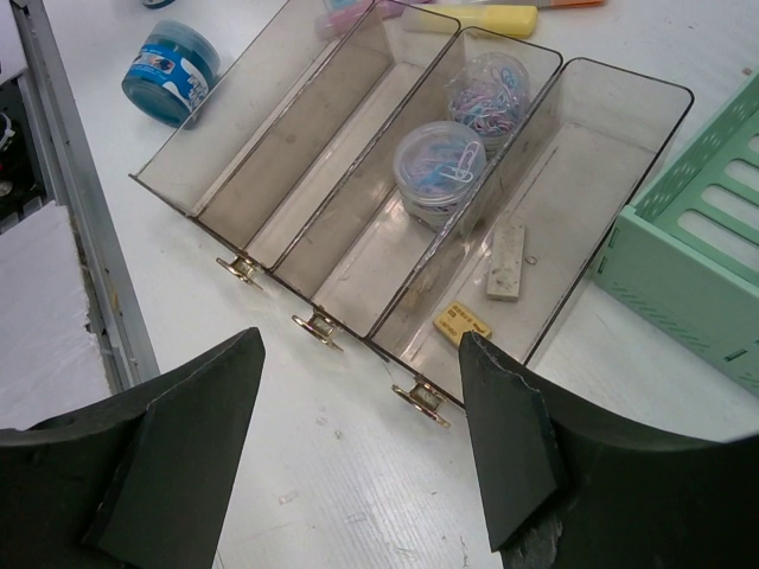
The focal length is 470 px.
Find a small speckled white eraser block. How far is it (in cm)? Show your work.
Position in the image: (506, 248)
Endpoints: (491, 258), (520, 261)
Size in pixels = √((520 − 491)² + (261 − 258)²) = 29 px
Physical size ≈ 1.9 cm
Distance = focal length × physical size ÷ size in pixels = 470 × 1.9 ÷ 29 = 30.8 cm
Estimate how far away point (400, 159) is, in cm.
31.0
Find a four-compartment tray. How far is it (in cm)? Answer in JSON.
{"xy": [280, 171], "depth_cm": 36.7}
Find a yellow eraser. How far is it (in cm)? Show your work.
Position in the image: (457, 320)
Endpoints: (450, 340), (475, 315)
Size in pixels = √((475 − 450)² + (340 − 315)²) = 35 px
Physical size ≈ 2.3 cm
Distance = focal length × physical size ÷ size in pixels = 470 × 2.3 ÷ 35 = 30.9 cm
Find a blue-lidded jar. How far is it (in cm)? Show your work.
Position in the image: (170, 77)
Endpoints: (146, 113), (199, 34)
Size in pixels = √((199 − 146)² + (113 − 34)²) = 95 px
Physical size ≈ 8.8 cm
Distance = focal length × physical size ÷ size in pixels = 470 × 8.8 ÷ 95 = 43.5 cm
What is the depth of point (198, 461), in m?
0.10
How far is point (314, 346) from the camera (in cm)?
33.5
